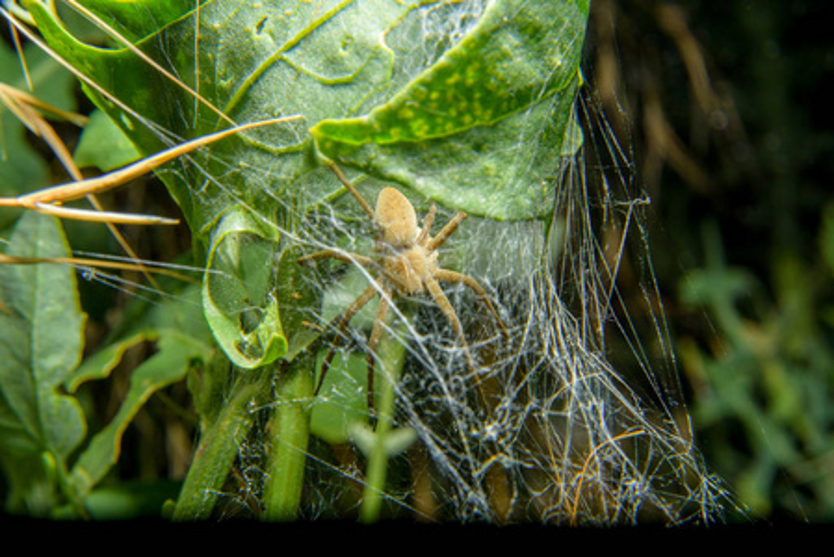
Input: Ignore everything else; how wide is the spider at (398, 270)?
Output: 32 millimetres.
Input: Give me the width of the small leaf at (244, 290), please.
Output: 10 millimetres.
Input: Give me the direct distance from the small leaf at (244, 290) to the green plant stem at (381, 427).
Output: 31 millimetres.
